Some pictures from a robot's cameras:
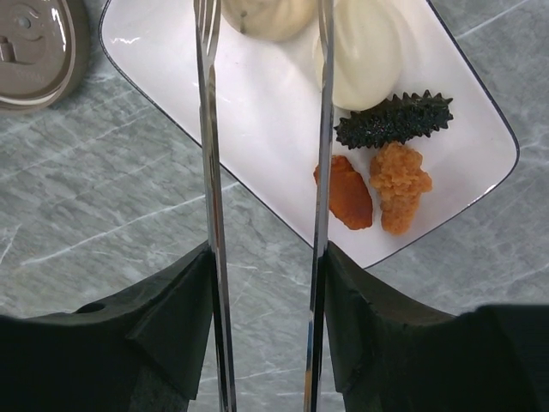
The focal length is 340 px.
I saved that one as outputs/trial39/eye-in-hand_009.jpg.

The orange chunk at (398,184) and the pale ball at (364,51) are 3.3 inches apart.
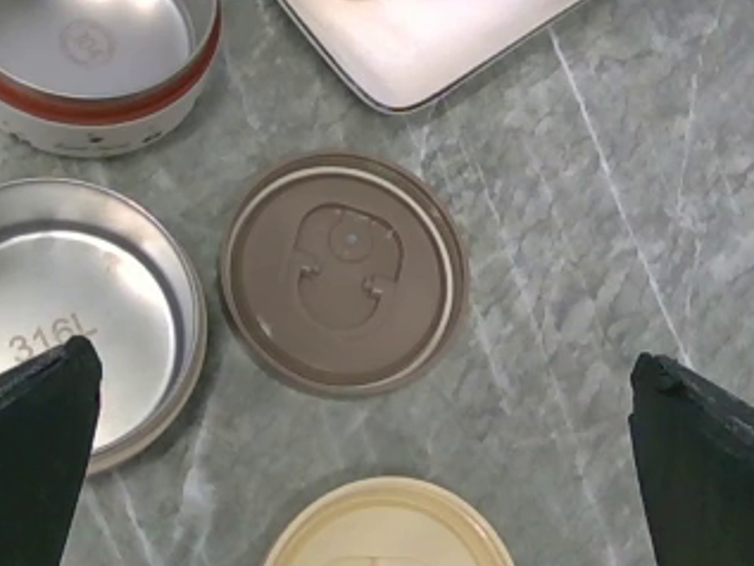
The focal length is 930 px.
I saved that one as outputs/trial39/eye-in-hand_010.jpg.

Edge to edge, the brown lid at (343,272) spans 4.5 inches.
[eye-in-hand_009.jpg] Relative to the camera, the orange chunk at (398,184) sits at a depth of 8.5 inches.
